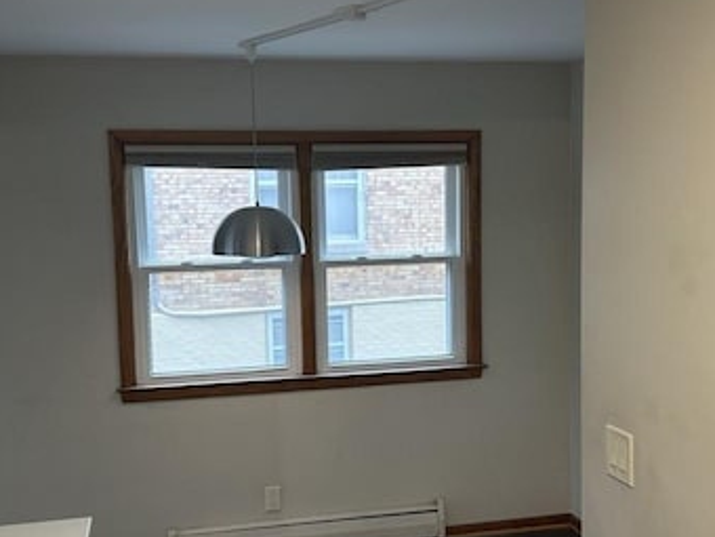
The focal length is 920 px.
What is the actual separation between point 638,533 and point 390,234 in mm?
2819

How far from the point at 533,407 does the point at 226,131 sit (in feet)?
7.09

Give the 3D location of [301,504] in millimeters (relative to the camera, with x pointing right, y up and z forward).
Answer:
(-285, -1207, 4665)

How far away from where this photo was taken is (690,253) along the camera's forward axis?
1.85 m

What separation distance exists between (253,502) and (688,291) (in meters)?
3.21

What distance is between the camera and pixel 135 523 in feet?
14.7

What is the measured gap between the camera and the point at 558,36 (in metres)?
3.90

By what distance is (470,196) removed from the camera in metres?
4.75

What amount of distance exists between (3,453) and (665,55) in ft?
11.8

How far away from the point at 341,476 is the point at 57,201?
6.38ft

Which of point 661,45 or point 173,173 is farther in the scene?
point 173,173

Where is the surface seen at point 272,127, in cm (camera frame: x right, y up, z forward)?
(-41, 68, 452)

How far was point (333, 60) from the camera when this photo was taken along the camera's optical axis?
14.9ft

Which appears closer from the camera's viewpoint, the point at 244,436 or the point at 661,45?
the point at 661,45

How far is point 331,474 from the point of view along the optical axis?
185 inches

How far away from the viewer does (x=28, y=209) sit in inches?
169

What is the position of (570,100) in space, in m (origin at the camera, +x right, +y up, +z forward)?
(1.11, 0.87, 4.80)

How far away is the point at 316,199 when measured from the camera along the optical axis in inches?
182

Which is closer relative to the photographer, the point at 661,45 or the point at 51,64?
the point at 661,45

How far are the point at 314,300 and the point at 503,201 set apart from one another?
1120 millimetres

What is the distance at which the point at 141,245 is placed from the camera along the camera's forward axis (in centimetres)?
449
